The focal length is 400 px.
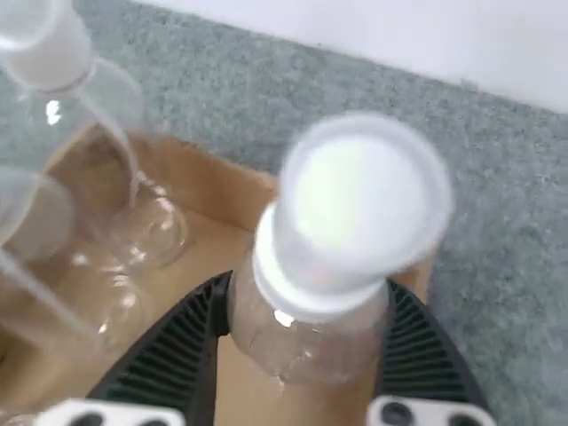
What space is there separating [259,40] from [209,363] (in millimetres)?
355

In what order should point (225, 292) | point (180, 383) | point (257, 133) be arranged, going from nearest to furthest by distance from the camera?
point (180, 383) < point (225, 292) < point (257, 133)

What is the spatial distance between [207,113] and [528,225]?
0.265 metres

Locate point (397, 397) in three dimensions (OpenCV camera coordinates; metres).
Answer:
(0.021, 0.037, 0.081)

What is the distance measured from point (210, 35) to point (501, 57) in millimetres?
261

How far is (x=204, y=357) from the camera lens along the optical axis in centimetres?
9.4

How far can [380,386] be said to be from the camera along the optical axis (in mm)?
86

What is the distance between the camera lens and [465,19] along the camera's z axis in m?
0.322

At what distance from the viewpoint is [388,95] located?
35.6 centimetres

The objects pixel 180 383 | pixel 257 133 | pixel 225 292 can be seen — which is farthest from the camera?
pixel 257 133

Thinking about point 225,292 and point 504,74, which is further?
point 504,74

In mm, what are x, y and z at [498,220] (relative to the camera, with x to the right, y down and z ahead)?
(153, 5, 297)

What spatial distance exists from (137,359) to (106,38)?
1.225 feet

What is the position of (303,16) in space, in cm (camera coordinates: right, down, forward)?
(1.1, -17.7, 36.0)

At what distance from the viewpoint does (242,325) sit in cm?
10.9

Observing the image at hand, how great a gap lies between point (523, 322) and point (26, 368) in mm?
308

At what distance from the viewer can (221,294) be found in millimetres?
116

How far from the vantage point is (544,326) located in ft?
0.853

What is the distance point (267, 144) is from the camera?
32.5cm

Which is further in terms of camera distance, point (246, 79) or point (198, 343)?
point (246, 79)

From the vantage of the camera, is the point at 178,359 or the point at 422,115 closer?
the point at 178,359

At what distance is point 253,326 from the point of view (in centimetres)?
10.6

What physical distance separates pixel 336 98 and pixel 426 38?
0.090 m
